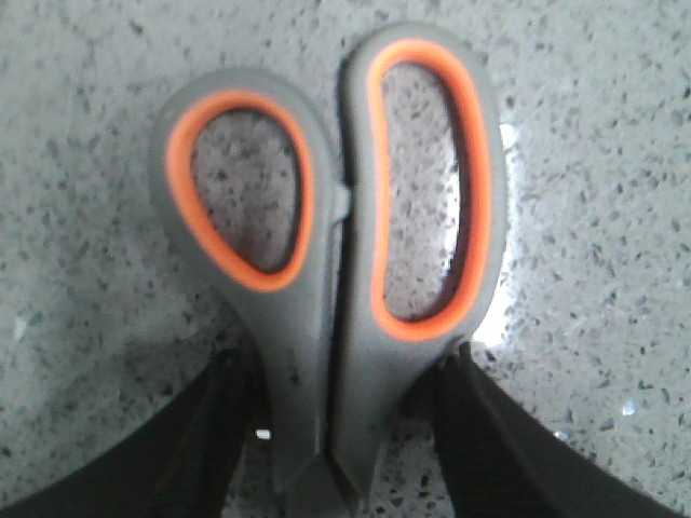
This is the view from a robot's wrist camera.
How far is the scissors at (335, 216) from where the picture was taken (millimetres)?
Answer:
~121mm
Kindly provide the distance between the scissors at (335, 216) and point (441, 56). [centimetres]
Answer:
~4.2cm
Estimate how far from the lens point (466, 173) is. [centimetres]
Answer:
~12.6cm
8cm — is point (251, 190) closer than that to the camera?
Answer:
no
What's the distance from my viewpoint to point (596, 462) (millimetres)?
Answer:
~129mm
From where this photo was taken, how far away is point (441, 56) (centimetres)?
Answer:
~11.8cm
